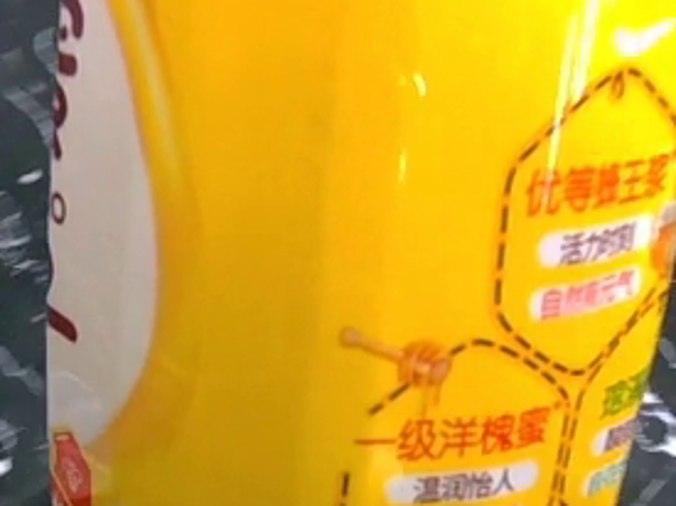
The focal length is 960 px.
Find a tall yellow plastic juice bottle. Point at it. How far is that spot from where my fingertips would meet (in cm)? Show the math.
Where the fingertips would meet: at (315, 484), depth: about 14.9 cm
Tall yellow plastic juice bottle: at (392, 8), depth: about 6.3 cm
Ahead = object depth - fingertip depth = 6.3 - 14.9 = -8.6 cm
Right of the fingertips: about 0.6 cm
Down from the fingertips: about -4.3 cm
Total distance = sqrt(ahead^2 + right^2 + down^2) = sqrt((-8.6)^2 + 0.6^2 + (-4.3)^2) = 9.6 cm
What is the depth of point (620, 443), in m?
0.09
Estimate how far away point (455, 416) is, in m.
0.07
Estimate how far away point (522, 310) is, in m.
0.07
